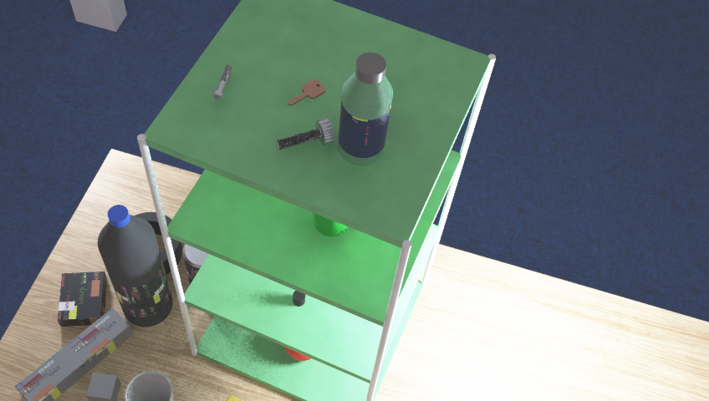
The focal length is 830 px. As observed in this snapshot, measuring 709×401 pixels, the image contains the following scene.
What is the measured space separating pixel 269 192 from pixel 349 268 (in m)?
0.220

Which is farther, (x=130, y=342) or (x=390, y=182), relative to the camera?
(x=130, y=342)

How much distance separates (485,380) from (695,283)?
1.355 m

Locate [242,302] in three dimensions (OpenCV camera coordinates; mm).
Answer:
(-170, 156, 1263)

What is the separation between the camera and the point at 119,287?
1.342 m

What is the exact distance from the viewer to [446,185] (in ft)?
3.799

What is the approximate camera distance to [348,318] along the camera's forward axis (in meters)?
1.261

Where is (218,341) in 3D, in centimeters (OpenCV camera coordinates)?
(-23.6, 24.5, 144.3)

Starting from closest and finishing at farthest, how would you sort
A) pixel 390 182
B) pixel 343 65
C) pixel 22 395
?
pixel 390 182, pixel 343 65, pixel 22 395

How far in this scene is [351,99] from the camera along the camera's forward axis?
0.836 m

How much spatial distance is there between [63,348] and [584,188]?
71.68 inches

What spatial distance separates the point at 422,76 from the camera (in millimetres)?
993

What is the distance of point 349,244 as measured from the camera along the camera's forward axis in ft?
3.597

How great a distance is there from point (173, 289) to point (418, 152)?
2.400ft

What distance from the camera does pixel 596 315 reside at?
5.033 ft

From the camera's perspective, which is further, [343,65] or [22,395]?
[22,395]

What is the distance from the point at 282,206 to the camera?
112.1 centimetres

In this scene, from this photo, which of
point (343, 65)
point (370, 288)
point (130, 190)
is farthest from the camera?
point (130, 190)

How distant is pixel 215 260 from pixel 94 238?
36.8cm

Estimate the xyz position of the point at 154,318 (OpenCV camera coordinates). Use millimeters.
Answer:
(-348, 206, 1444)

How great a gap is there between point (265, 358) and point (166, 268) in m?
0.250

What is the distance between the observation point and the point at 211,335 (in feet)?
4.752
